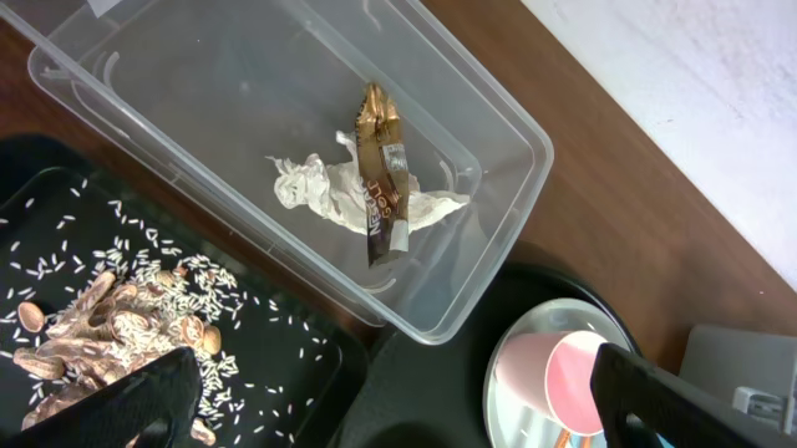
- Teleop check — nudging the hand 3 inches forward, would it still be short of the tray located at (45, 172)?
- yes
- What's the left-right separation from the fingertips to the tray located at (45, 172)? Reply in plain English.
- Compared with the fingertips, the tray located at (45, 172) sits off to the side by 9.3 inches left.
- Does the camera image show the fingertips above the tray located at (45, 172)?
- No.
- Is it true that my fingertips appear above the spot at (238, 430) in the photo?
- Yes.
